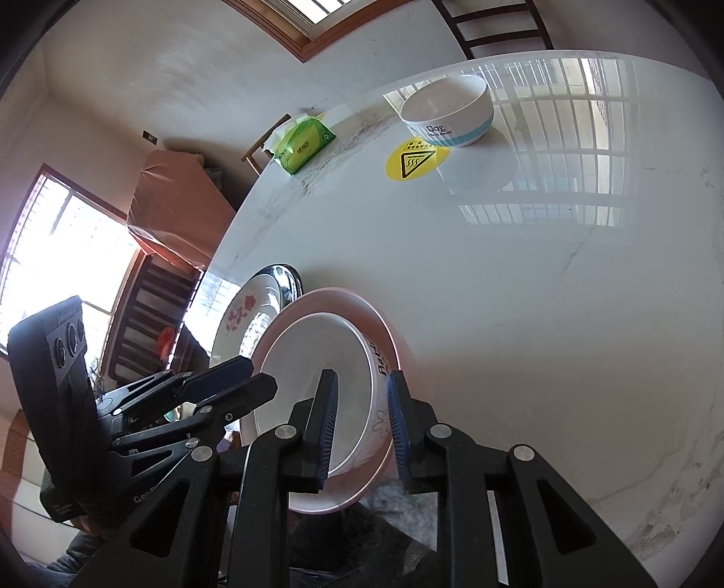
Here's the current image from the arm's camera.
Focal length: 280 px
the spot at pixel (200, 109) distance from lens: 1.32m
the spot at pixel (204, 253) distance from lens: 2.03m
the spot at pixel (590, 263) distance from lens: 0.15m
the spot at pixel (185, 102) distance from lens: 1.25m
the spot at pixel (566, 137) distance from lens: 0.19m
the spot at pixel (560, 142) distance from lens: 0.19m
